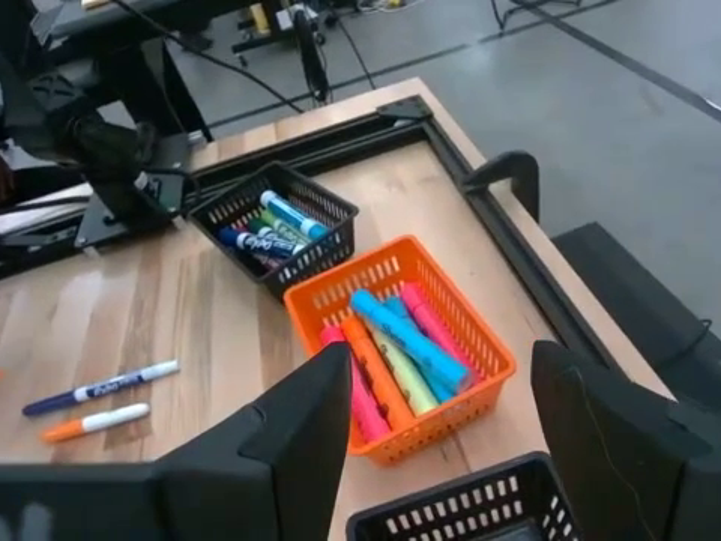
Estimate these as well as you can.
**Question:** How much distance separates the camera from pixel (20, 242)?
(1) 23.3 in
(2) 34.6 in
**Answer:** 1

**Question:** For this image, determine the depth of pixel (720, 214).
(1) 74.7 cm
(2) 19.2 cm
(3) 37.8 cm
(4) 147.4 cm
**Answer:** 4

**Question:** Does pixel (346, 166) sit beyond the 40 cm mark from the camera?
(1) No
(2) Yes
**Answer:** 2

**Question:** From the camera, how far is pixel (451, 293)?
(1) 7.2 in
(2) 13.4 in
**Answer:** 2

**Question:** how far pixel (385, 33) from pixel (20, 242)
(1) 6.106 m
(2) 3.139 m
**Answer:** 2

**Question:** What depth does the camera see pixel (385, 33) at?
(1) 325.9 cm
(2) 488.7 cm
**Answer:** 1

